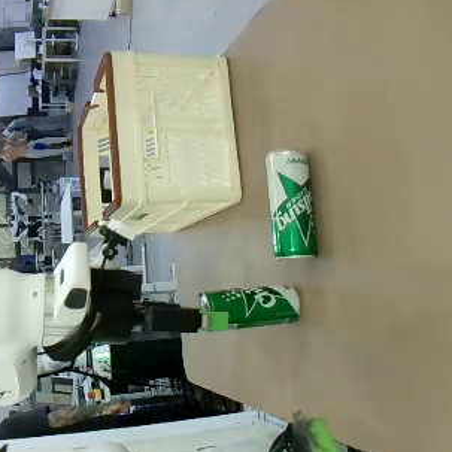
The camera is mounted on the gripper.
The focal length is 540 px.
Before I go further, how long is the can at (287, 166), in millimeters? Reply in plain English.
About 127 mm, I think.
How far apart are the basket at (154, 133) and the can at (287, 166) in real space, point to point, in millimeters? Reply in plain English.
~268 mm
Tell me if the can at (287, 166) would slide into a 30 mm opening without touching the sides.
no
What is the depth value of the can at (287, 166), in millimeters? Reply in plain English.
Depth: 617 mm.
